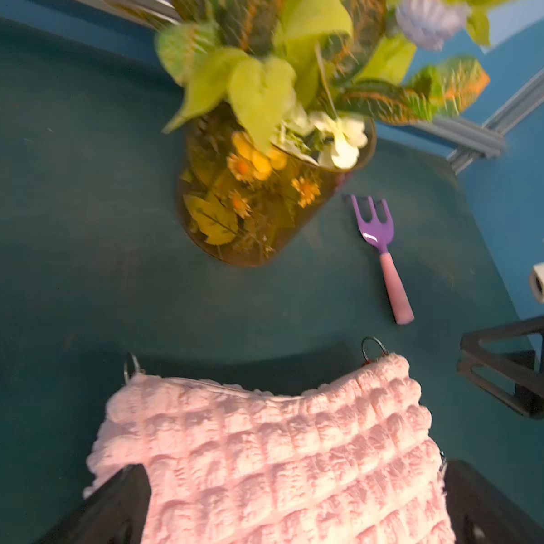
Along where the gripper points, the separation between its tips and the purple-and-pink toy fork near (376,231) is 392 millimetres.
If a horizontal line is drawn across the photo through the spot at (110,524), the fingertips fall above it.
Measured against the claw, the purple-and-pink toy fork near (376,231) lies right.
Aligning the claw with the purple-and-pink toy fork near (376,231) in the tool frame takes 122 millimetres to the right and 40 millimetres down.
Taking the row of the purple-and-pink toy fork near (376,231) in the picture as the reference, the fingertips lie below it.
